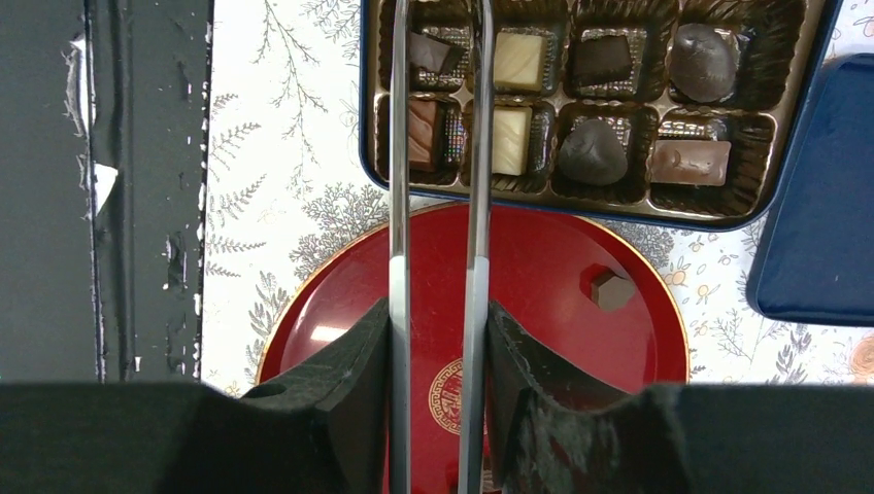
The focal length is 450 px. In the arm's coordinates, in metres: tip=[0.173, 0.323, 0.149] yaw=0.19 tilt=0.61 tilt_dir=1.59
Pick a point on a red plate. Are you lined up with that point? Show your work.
Red plate: pixel (553, 249)
Going straight down, the gripper lands at: (415, 221)
Offset right in the image ≈ 0.092 m
Offset up in the image ≈ -0.023 m
Image right, in the arm's axes = (cos(yaw), sin(yaw)) = (cos(0.19), sin(0.19)) = (0.982, 0.189)
Image up, in the arm's axes = (-sin(yaw), cos(yaw)) = (-0.189, 0.982)
Move = offset right * image right + offset up * image up = 0.092 * (0.982, 0.189) + (-0.023) * (-0.189, 0.982) = (0.095, -0.005) m
New position = tip + move = (0.173, 0.323) + (0.095, -0.005) = (0.268, 0.318) m
Distance to move = sqrt(0.095^2 + (-0.005)^2) = 0.095 m
Lined up (within 0.02 m)? 0.095 >= 0.02, so no
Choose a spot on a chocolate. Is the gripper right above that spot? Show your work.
Chocolate: pixel (593, 160)
Going straight down, the gripper lands at: (415, 221)
Offset right in the image ≈ 0.081 m
Offset up in the image ≈ 0.042 m
Image right, in the arm's axes = (cos(yaw), sin(yaw)) = (cos(0.19), sin(0.19)) = (0.982, 0.189)
Image up, in the arm's axes = (-sin(yaw), cos(yaw)) = (-0.189, 0.982)
Move = offset right * image right + offset up * image up = 0.081 * (0.982, 0.189) + 0.042 * (-0.189, 0.982) = (0.072, 0.057) m
New position = tip + move = (0.173, 0.323) + (0.072, 0.057) = (0.245, 0.380) m
Distance to move = sqrt(0.072^2 + 0.057^2) = 0.092 m
Lined up (within 0.02 m)? 0.092 >= 0.02, so no
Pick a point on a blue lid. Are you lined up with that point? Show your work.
Blue lid: pixel (811, 277)
Going straight down, the gripper lands at: (415, 221)
Offset right in the image ≈ 0.299 m
Offset up in the image ≈ -0.054 m
Image right, in the arm's axes = (cos(yaw), sin(yaw)) = (cos(0.19), sin(0.19)) = (0.982, 0.189)
Image up, in the arm's axes = (-sin(yaw), cos(yaw)) = (-0.189, 0.982)
Move = offset right * image right + offset up * image up = 0.299 * (0.982, 0.189) + (-0.054) * (-0.189, 0.982) = (0.304, 0.003) m
New position = tip + move = (0.173, 0.323) + (0.304, 0.003) = (0.477, 0.326) m
Distance to move = sqrt(0.304^2 + 0.003^2) = 0.304 m
Lined up (within 0.02 m)? 0.304 >= 0.02, so no
